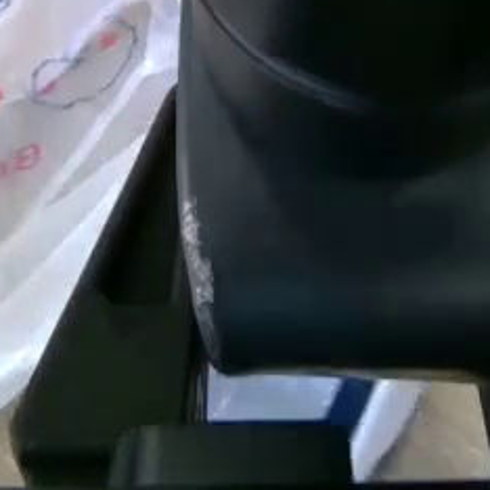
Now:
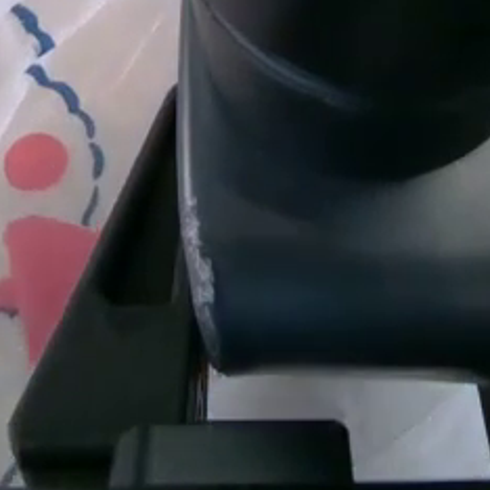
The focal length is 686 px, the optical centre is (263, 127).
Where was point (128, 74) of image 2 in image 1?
out of view
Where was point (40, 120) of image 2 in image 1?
out of view
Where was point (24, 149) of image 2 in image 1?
out of view
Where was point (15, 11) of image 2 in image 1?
out of view
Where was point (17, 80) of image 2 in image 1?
out of view
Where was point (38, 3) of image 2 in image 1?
out of view
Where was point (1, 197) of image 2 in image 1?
out of view
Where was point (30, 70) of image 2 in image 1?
out of view
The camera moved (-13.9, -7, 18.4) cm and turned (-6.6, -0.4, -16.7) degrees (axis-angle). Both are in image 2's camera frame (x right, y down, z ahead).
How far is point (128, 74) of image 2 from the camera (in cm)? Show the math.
Same point in image 1: out of view, so can't triangulate
Estimated depth ≈ 19.4 cm
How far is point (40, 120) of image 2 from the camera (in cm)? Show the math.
Same point in image 1: out of view, so can't triangulate
Estimated depth ≈ 18.9 cm
